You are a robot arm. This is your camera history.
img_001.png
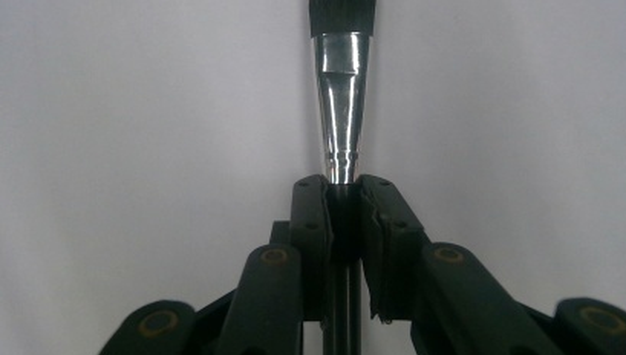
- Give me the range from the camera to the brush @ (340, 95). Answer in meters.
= 0.085
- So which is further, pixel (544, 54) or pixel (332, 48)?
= pixel (544, 54)
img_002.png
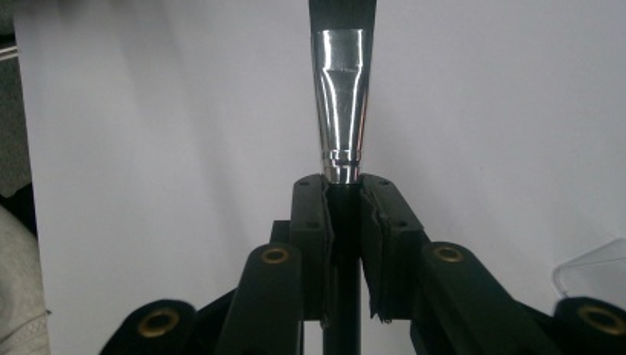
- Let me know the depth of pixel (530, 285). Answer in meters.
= 0.197
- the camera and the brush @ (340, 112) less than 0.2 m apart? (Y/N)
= Y
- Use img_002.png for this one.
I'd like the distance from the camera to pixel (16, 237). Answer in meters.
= 0.244
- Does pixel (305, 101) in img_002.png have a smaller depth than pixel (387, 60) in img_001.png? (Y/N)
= N
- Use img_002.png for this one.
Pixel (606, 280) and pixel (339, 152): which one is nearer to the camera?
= pixel (339, 152)
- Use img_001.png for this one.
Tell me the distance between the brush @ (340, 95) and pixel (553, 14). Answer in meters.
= 0.084
